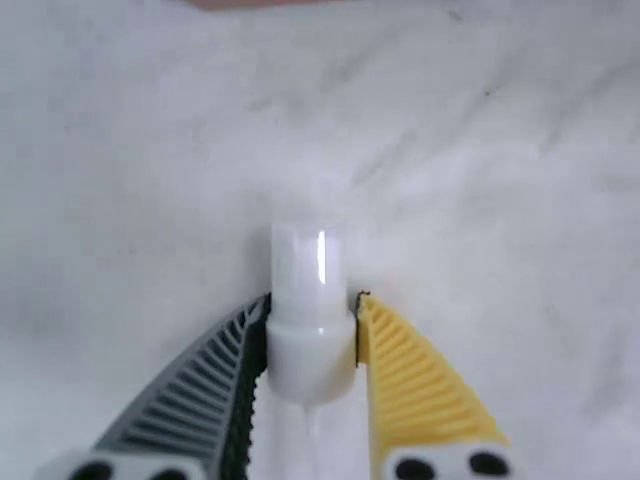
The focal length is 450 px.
**Question:** Distance from camera: which is greater, point [385, 179] or point [139, 421]?
**Answer:** Point [385, 179] lies farther out.

**Question:** distance from camera to point [291, 139]?
**Answer:** I'd say 0.119m.

**Question:** Please report the distance between the lens and point [598, 177].
**Answer:** It's roughly 0.129m from the lens.

